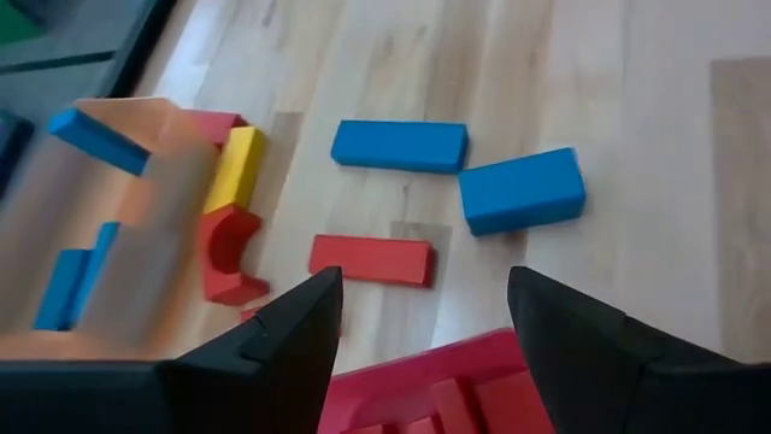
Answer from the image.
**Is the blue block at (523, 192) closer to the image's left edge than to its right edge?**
No

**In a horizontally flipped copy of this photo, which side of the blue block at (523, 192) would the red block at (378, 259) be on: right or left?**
Right

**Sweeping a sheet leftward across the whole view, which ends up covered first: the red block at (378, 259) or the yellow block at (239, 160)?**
The red block

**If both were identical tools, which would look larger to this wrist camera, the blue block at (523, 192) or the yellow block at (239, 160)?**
The blue block

